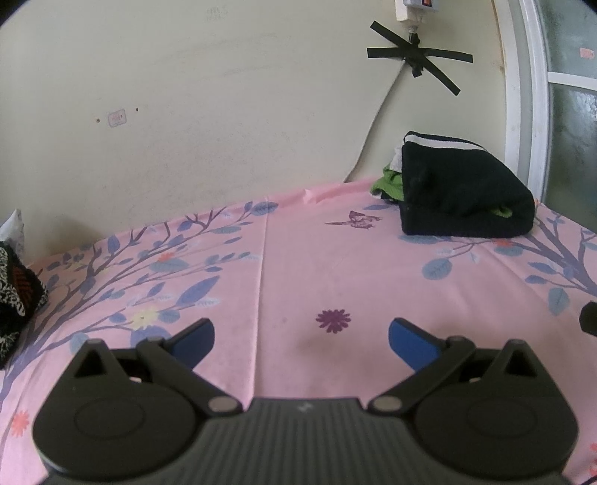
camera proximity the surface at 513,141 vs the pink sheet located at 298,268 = the pink sheet located at 298,268
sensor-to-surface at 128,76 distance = 301mm
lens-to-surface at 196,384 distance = 66mm
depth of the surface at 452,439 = 41mm
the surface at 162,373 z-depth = 68mm
